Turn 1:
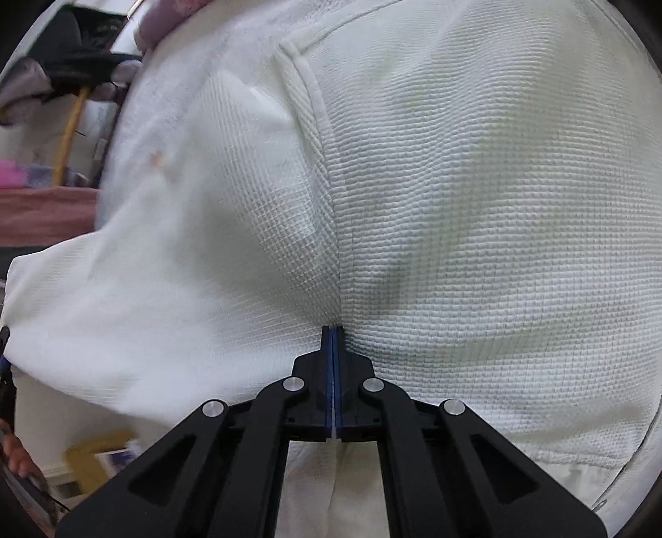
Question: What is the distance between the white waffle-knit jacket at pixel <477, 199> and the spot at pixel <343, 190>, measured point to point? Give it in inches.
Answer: about 2.3 inches

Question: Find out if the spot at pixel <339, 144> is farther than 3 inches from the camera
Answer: yes

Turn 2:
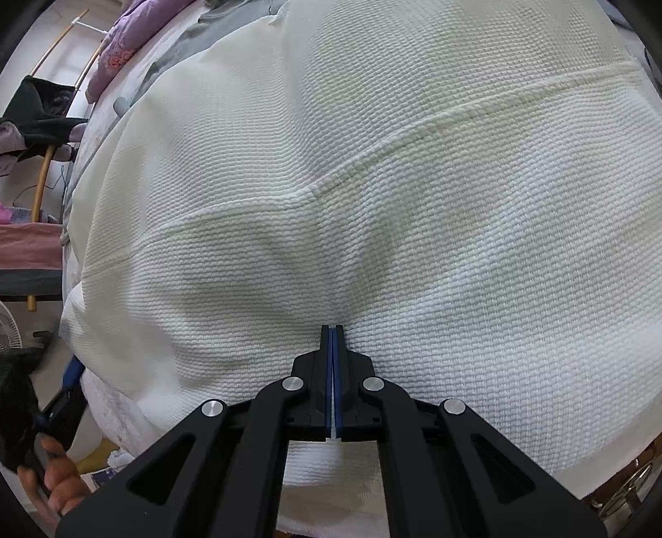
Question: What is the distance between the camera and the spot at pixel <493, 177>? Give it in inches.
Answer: about 3.1 inches

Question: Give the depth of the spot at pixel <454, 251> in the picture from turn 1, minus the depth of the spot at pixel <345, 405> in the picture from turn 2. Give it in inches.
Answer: 1.1 inches

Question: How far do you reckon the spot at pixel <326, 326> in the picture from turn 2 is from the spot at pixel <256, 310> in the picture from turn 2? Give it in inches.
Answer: about 1.3 inches

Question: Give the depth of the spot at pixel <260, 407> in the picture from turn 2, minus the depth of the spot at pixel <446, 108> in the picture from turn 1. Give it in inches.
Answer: -1.0 inches

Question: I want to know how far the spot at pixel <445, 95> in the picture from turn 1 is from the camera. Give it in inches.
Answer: about 3.4 inches

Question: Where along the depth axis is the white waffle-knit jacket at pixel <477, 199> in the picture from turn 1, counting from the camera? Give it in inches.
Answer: about 3.5 inches

